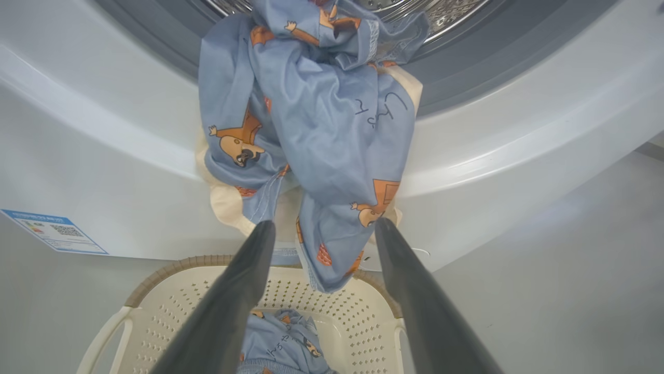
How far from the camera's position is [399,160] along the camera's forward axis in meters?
0.175

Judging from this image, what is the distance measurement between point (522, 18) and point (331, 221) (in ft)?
0.606

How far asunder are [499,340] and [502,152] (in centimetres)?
41.7

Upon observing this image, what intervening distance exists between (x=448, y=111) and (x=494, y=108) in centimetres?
3.6

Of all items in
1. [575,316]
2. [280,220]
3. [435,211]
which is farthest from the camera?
[575,316]

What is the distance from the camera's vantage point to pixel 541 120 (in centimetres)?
19.6

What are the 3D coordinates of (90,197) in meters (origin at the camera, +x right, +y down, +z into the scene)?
(-0.222, 0.016, 0.226)

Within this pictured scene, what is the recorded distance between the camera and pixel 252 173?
18.3cm

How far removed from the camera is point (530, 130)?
202mm

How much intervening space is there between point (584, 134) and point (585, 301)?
2.035 ft

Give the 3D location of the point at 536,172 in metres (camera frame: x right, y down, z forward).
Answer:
(0.190, -0.008, 0.226)

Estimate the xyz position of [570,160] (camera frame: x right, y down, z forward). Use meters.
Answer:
(0.213, -0.018, 0.214)

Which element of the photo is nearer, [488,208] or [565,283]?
[488,208]

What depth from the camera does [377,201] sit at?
17.5 centimetres

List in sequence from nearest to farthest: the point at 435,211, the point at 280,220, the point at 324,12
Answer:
1. the point at 324,12
2. the point at 280,220
3. the point at 435,211

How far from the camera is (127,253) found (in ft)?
1.100

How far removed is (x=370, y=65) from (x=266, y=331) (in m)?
0.321

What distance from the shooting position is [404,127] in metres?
0.172

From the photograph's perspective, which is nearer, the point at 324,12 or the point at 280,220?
the point at 324,12

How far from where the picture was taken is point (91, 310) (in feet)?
1.075

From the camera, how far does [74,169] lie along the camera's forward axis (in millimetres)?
193

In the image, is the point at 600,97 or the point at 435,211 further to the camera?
the point at 435,211

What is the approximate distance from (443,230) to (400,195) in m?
0.115
